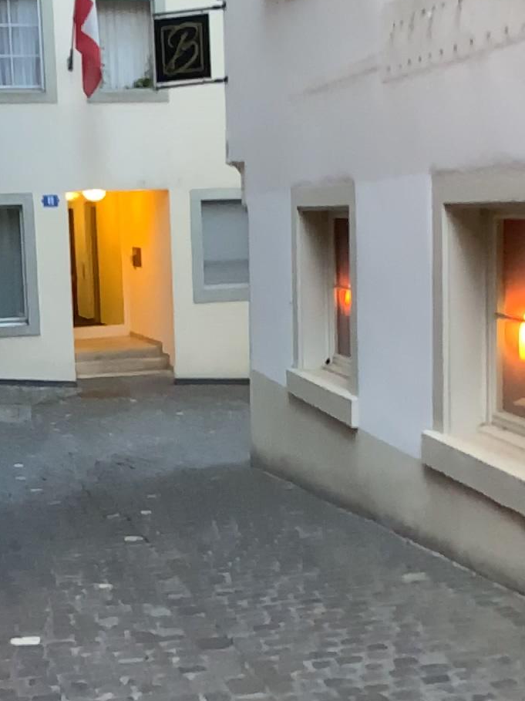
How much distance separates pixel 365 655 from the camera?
406 centimetres

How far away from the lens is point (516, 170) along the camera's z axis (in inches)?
189

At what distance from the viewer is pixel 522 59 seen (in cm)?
469

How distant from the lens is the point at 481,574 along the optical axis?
5.01m

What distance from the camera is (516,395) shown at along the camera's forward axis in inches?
194
